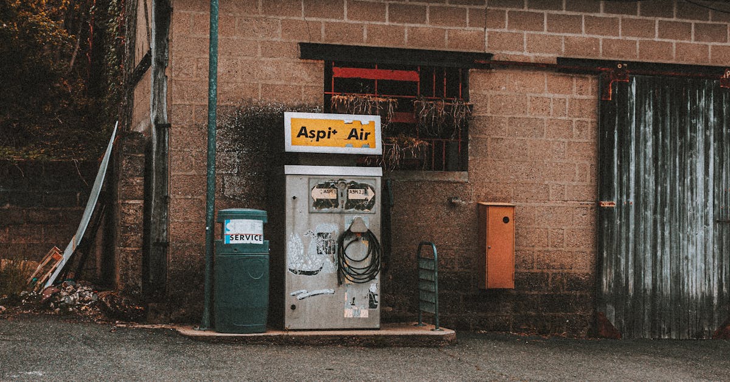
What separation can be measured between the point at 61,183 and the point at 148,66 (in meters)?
2.59

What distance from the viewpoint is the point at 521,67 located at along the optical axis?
32.9ft

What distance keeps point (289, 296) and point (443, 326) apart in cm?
219

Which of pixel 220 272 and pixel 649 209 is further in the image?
pixel 649 209

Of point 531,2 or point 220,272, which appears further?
point 531,2

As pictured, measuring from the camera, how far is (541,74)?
10.1 m

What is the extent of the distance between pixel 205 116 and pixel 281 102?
2.82 feet

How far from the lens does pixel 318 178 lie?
8.53 meters

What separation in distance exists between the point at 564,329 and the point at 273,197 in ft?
12.8

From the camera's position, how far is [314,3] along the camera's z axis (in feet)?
31.3

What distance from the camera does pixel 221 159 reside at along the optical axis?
9.21 m

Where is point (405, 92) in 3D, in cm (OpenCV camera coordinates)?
(48, -116, 998)

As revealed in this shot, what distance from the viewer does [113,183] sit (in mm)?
10797

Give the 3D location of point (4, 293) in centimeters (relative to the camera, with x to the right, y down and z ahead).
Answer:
(-423, 120, 989)

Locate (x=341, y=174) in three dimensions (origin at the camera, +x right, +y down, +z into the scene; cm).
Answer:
(-24, -17, 857)

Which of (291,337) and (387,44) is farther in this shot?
(387,44)

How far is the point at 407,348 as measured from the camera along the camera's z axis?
8.34m

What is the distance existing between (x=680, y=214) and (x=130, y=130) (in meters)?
7.41

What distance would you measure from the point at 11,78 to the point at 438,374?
1356 cm

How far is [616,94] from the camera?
10234 millimetres

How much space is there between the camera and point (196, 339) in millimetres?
8117
